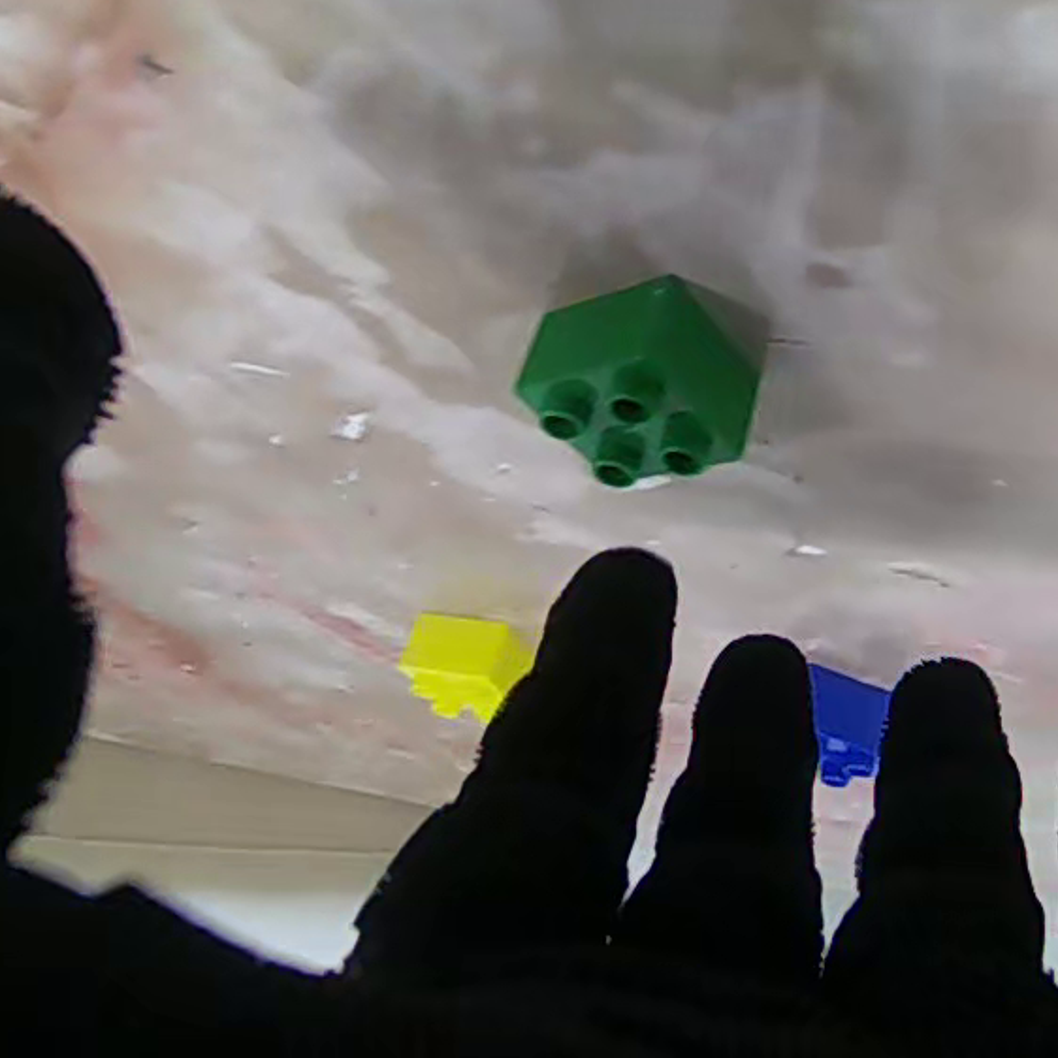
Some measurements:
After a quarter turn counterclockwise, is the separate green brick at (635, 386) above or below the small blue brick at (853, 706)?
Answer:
below
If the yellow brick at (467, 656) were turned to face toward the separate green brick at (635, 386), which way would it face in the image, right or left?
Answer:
right
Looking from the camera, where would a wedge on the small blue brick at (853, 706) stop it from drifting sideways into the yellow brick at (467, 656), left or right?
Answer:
left
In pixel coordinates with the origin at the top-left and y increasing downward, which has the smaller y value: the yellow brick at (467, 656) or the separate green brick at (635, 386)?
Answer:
the separate green brick
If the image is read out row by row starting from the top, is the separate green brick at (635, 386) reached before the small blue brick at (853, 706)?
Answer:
yes
